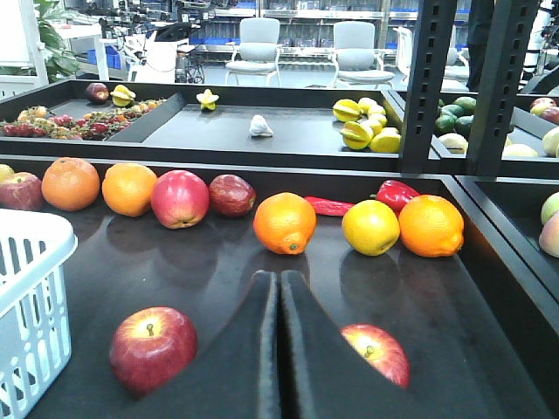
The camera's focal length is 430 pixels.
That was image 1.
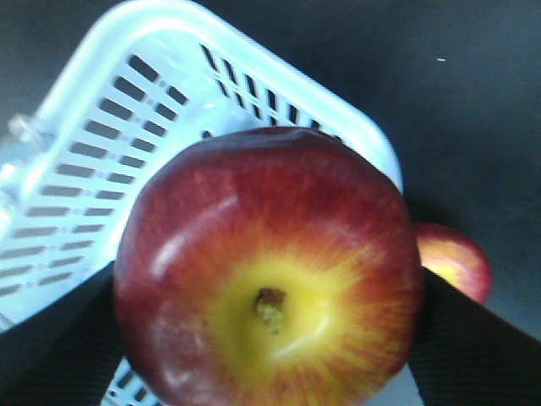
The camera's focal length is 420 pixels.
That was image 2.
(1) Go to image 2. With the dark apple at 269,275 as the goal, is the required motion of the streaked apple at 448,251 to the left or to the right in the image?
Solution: left
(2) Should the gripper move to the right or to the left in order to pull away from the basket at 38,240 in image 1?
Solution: right
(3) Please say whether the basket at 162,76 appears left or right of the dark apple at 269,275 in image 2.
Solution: left
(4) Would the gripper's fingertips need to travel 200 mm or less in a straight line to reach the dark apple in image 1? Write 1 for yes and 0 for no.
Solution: 0
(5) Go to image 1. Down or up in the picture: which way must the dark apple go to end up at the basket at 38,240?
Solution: up
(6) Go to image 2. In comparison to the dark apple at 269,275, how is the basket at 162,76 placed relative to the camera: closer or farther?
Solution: farther
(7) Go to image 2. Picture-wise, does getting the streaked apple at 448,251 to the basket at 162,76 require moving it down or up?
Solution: up
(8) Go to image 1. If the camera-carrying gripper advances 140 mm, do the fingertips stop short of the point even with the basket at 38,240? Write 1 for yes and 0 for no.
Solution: 1
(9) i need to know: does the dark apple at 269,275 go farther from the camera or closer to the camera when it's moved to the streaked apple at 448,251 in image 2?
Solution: farther
